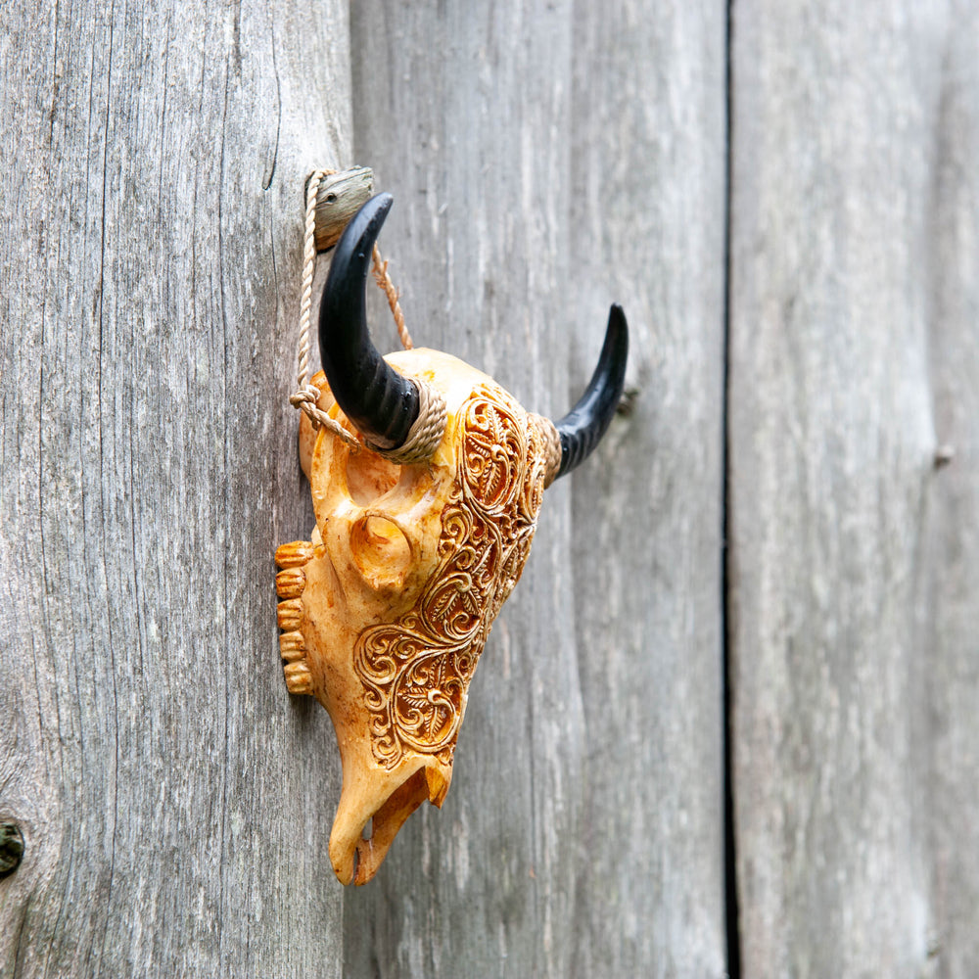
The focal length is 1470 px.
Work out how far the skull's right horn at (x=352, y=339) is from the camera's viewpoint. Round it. Approximately 0.40 m
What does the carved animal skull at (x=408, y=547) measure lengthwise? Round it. Approximately 0.21 m
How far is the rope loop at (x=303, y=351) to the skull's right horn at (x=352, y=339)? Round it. Approximately 0.05 m
